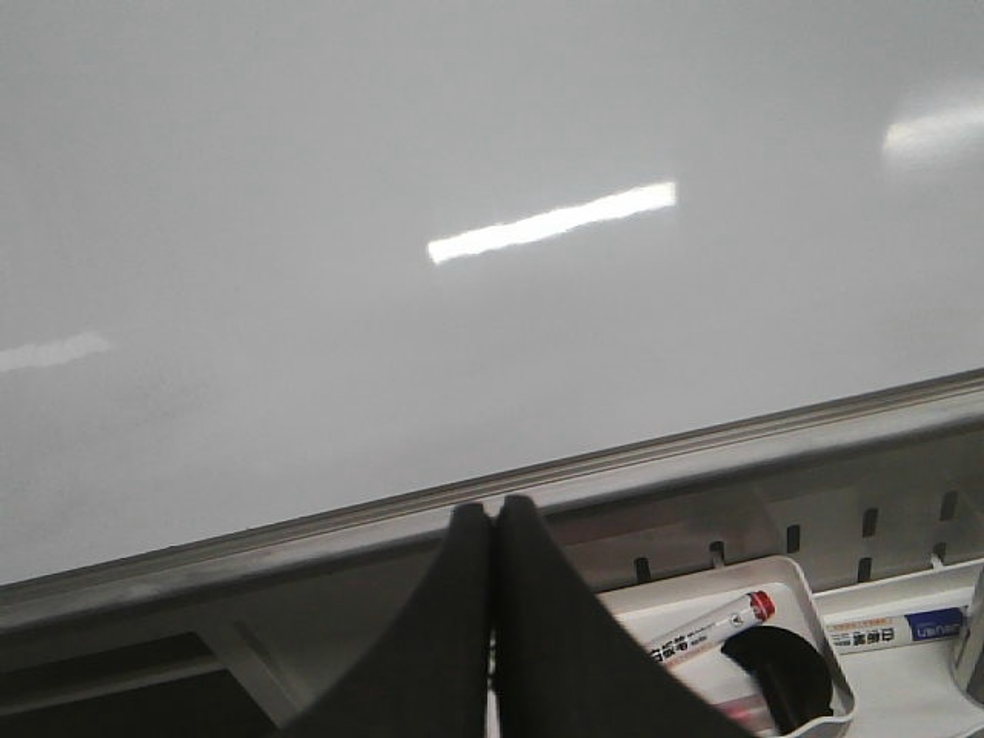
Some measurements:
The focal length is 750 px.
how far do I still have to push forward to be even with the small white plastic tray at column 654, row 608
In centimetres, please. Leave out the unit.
23.7
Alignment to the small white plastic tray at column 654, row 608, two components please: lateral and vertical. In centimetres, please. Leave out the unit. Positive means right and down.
(8.8, 20.4)
